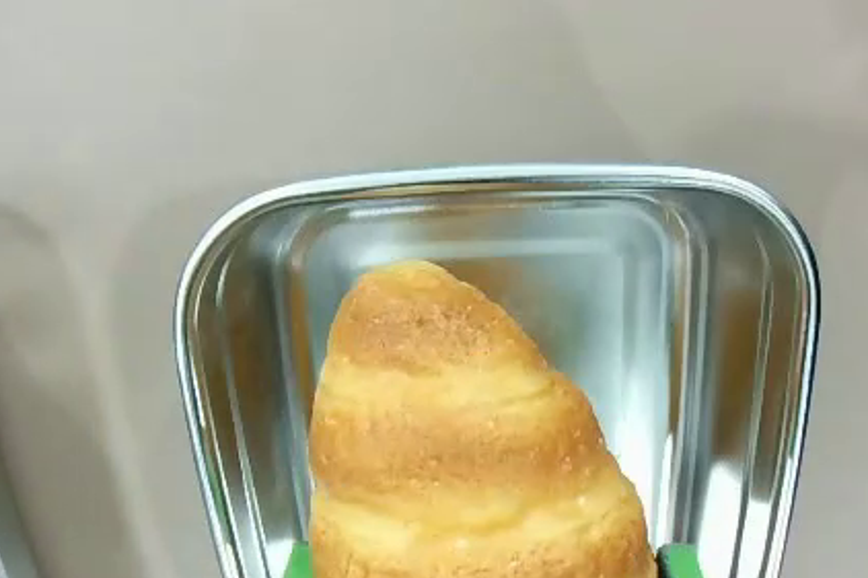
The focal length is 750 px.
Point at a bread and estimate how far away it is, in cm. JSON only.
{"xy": [474, 529], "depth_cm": 10.5}
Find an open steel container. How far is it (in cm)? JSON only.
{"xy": [737, 379], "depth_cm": 17.3}
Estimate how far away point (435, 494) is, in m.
0.11
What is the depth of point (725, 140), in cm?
18.1
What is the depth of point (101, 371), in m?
0.19
